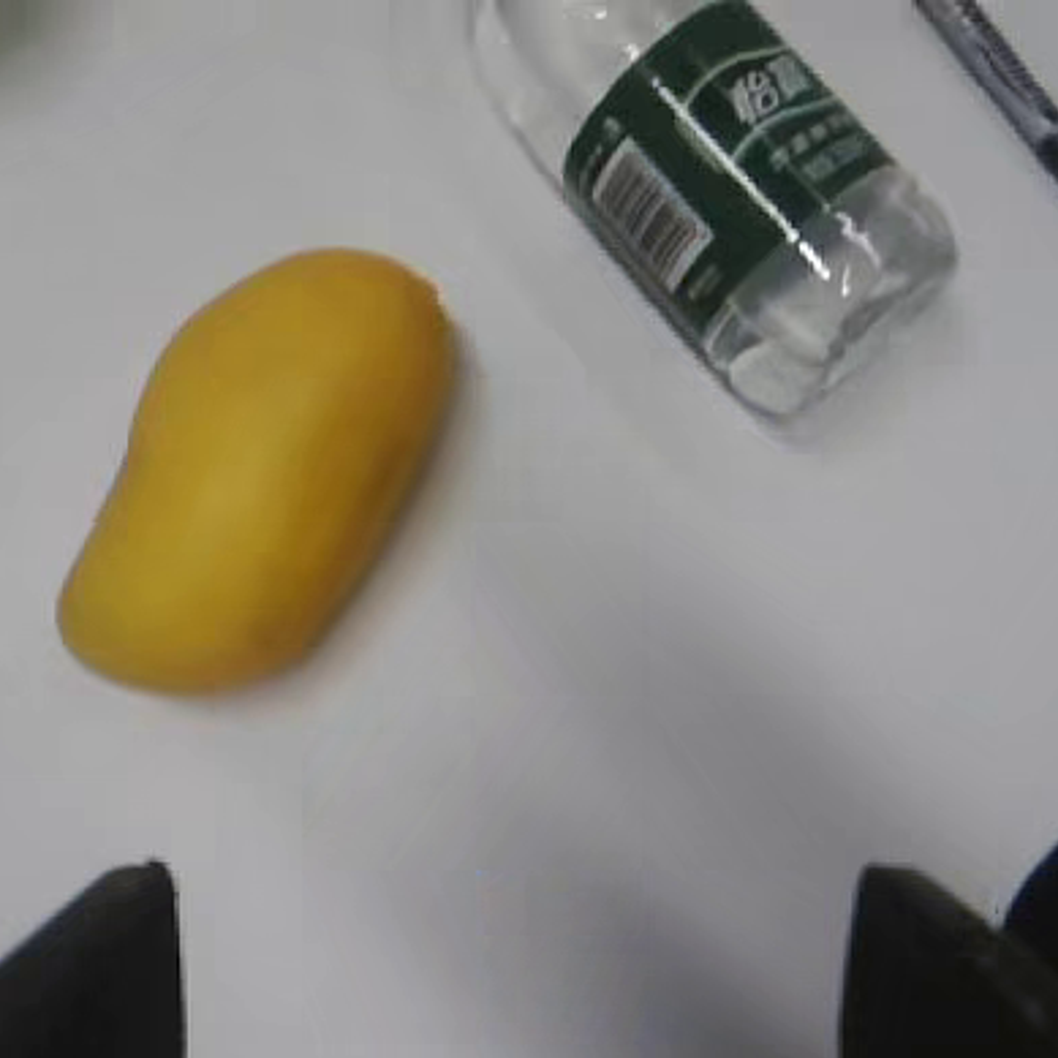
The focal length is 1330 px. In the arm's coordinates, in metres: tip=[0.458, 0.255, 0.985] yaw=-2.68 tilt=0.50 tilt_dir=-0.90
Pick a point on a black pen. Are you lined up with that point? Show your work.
Black pen: pixel (1004, 82)
Where the gripper would land: (584, 834)
Offset right in the image ≈ 0.105 m
Offset up in the image ≈ 0.188 m
Image right, in the arm's axes = (cos(yaw), sin(yaw)) = (cos(-2.68), sin(-2.68)) = (-0.895, -0.445)
Image up, in the arm's axes = (-sin(yaw), cos(yaw)) = (0.445, -0.895)
Move = offset right × image right + offset up × image up = 0.105 × (-0.895, -0.445) + 0.188 × (0.445, -0.895) = (-0.010, -0.215) m
Goal = tip + move = (0.458, 0.255) + (-0.010, -0.215) = (0.448, 0.040) m
Distance to move = √((-0.010)² + (-0.215)²) = 0.215 m
Lined up (within 0.02 m)? 0.215 ≥ 0.02, so no
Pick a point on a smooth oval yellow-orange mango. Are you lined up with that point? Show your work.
Smooth oval yellow-orange mango: pixel (292, 409)
Where the gripper would land: (584, 834)
Offset right in the image ≈ -0.063 m
Offset up in the image ≈ 0.094 m
Image right, in the arm's axes = (cos(yaw), sin(yaw)) = (cos(-2.68), sin(-2.68)) = (-0.895, -0.445)
Image up, in the arm's axes = (-sin(yaw), cos(yaw)) = (0.445, -0.895)
Move = offset right × image right + offset up × image up = -0.063 × (-0.895, -0.445) + 0.094 × (0.445, -0.895) = (0.098, -0.056) m
Goal = tip + move = (0.458, 0.255) + (0.098, -0.056) = (0.556, 0.199) m
Distance to move = √(0.098² + (-0.056)²) = 0.113 m
Lined up (within 0.02 m)? 0.113 ≥ 0.02, so no
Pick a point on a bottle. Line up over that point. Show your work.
Bottle: pixel (743, 197)
Where the gripper would land: (584, 834)
Offset right in the image ≈ 0.036 m
Offset up in the image ≈ 0.140 m
Image right, in the arm's axes = (cos(yaw), sin(yaw)) = (cos(-2.68), sin(-2.68)) = (-0.895, -0.445)
Image up, in the arm's axes = (-sin(yaw), cos(yaw)) = (0.445, -0.895)
Move = offset right × image right + offset up × image up = 0.036 × (-0.895, -0.445) + 0.140 × (0.445, -0.895) = (0.030, -0.141) m
Goal = tip + move = (0.458, 0.255) + (0.030, -0.141) = (0.488, 0.114) m
Distance to move = √(0.030² + (-0.141)²) = 0.144 m
Lined up already (within 0.02 m)? 0.144 ≥ 0.02, so no
